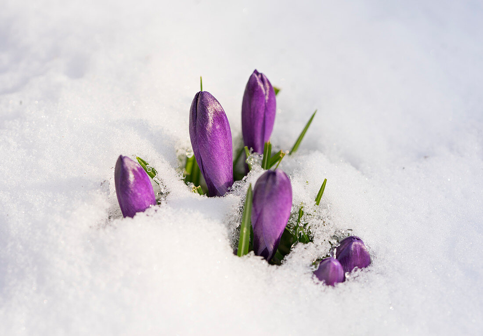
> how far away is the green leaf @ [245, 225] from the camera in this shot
0.184 m
